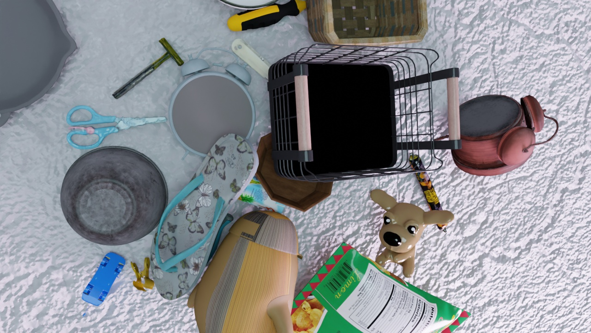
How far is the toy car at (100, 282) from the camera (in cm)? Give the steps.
Opposite edges: (118, 254), (89, 303)
Physical size parallel to the image plane ~ 8.4 cm
Size in the image = sqrt((118 - 89)**2 + (303 - 254)**2) = 57 px
Focal length ~ 420 px
Depth = focal length * physical size / size in the image = 420 * 8.4 / 57 = 61.9 cm
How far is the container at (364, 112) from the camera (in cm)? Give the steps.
Opposite edges: (270, 112), (460, 113)
Physical size parallel to the image plane ~ 25.6 cm
Size in the image = sqrt((460 - 270)**2 + (113 - 112)**2) = 190 px
Depth = focal length * physical size / size in the image = 420 * 25.6 / 190 = 56.6 cm
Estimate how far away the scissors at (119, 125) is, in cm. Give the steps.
Opposite edges: (66, 120), (165, 120)
Physical size parallel to the image plane ~ 14.0 cm
Size in the image = 165 - 66 = 99 px
Depth = focal length * physical size / size in the image = 420 * 14.0 / 99 = 59.4 cm
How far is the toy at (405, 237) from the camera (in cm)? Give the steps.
Opposite edges: (370, 192), (454, 218)
Physical size parallel to the image plane ~ 13.8 cm
Size in the image = sqrt((454 - 370)**2 + (218 - 192)**2) = 88 px
Depth = focal length * physical size / size in the image = 420 * 13.8 / 88 = 65.9 cm
